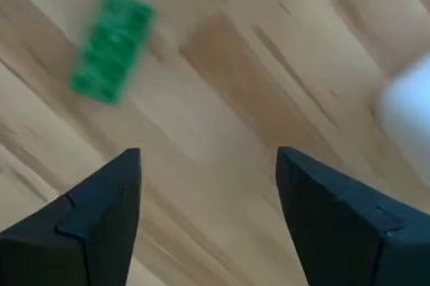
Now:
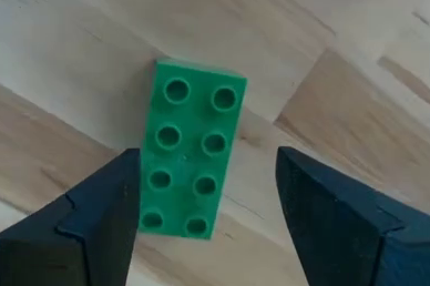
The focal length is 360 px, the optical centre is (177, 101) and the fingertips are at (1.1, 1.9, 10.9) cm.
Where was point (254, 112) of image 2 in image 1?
[163, 38]
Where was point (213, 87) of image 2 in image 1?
[131, 6]
